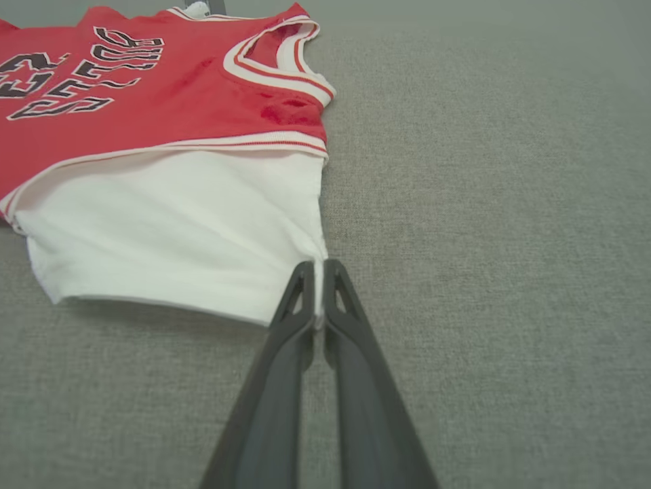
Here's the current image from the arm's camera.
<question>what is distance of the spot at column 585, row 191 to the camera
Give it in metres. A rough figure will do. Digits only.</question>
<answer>0.20</answer>
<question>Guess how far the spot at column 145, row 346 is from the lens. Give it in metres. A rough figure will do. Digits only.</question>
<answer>0.13</answer>
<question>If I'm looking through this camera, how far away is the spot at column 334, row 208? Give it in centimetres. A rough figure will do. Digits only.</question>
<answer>18</answer>
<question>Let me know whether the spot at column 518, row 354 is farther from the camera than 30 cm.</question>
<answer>No</answer>
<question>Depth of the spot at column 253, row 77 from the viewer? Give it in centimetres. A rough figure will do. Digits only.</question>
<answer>22</answer>
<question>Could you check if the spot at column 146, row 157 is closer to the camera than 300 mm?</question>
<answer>Yes</answer>
